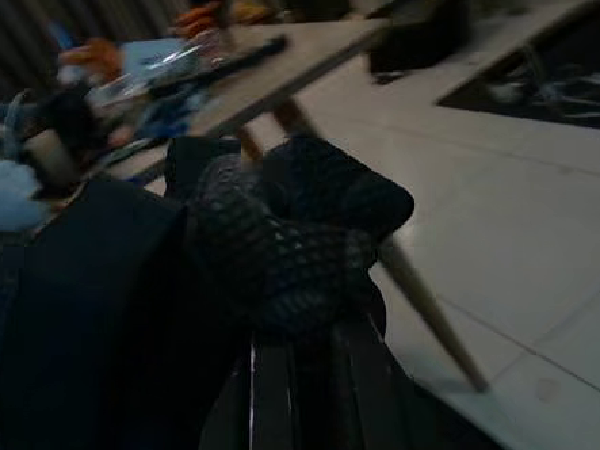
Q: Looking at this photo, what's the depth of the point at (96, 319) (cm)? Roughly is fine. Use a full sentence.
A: The point at (96, 319) has a depth from the camera of 9 cm.
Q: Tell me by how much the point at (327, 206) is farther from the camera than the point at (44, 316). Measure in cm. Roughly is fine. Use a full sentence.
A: Relative to the point at (44, 316), the point at (327, 206) is further back by 2 cm.
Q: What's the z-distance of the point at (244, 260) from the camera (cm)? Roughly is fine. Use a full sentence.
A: The point at (244, 260) has a depth from the camera of 9 cm.
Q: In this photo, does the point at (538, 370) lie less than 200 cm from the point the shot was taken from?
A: Yep.
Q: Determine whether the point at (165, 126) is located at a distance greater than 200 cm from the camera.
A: Nope.
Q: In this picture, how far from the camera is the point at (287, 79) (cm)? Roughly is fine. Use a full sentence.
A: From where the picture was taken, the point at (287, 79) is about 73 cm away.
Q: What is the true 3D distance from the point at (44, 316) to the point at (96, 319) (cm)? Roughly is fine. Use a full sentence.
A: The vector from the point at (44, 316) to the point at (96, 319) has a length of 1 cm.
